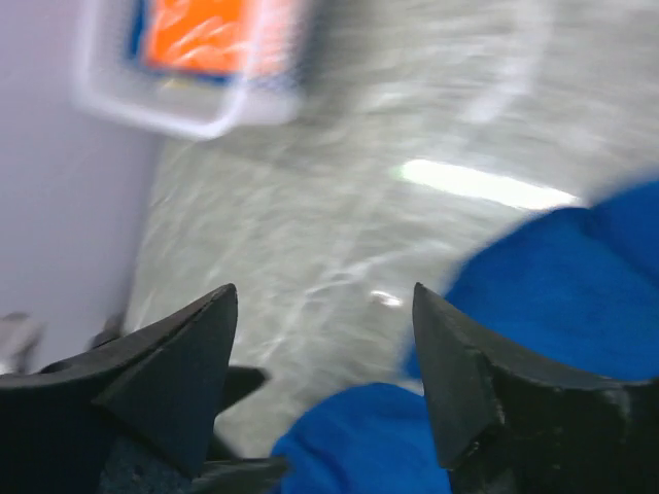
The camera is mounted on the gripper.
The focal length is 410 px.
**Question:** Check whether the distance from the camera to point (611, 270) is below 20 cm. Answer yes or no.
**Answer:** no

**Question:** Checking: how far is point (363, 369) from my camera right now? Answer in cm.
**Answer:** 36.7 cm

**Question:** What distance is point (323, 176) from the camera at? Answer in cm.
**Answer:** 40.4 cm

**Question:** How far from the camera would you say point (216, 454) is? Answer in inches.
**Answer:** 18.7 in

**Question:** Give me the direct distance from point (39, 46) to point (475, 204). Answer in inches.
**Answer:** 21.5 in

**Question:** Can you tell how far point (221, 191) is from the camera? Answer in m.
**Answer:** 0.502 m

